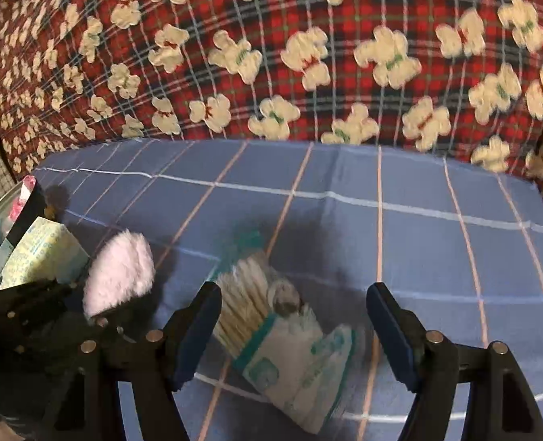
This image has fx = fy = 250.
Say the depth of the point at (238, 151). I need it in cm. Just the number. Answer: 31.7
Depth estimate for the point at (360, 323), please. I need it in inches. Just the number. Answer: 5.7
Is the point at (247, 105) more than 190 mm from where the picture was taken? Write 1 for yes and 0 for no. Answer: 1
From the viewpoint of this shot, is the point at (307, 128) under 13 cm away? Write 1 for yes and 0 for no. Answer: 0
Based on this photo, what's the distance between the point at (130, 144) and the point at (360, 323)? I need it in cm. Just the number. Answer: 44.7
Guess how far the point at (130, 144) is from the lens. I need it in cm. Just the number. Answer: 38.4
